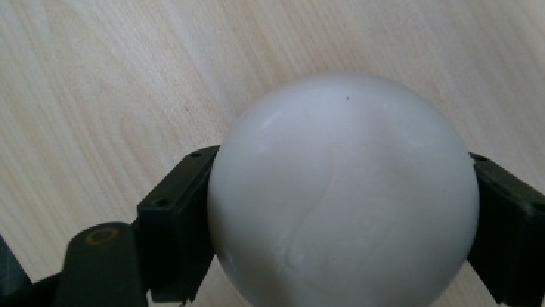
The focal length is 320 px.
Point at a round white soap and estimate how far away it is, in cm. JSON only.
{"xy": [343, 191], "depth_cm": 6.8}
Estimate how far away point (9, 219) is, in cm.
13.0
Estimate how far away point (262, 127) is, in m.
0.071
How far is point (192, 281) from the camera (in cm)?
7.3
